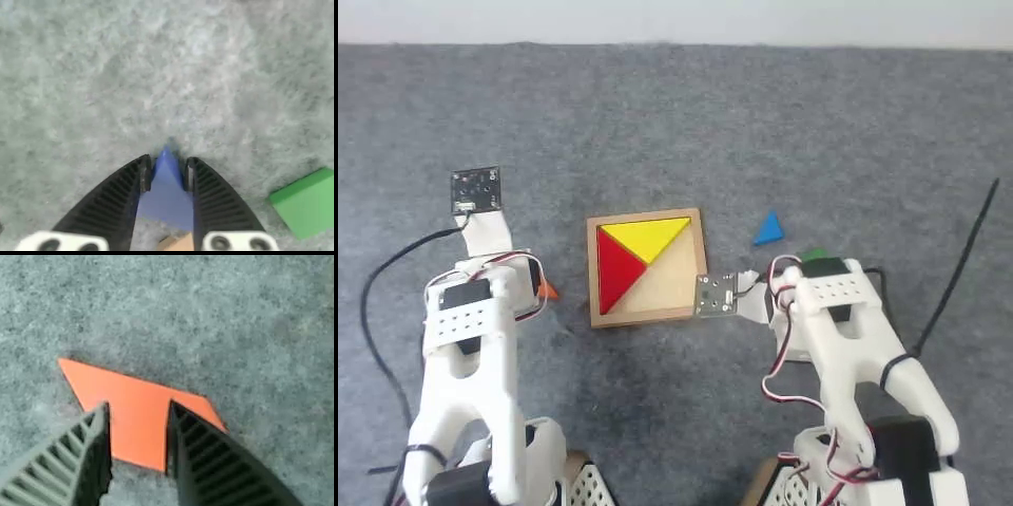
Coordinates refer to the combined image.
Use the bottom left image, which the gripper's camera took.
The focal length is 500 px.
Euclidean pixel x=211, y=388–the orange parallelogram seen at x=129, y=389 (centimeters) ... 2.5
the orange parallelogram seen at x=129, y=389 depth from viewpoint (centimeters) ... 14.3
pixel x=79, y=321 depth estimate (centimeters) ... 15.2
straight-line distance pixel x=209, y=441 to pixel x=299, y=326 (centimeters) ... 5.7
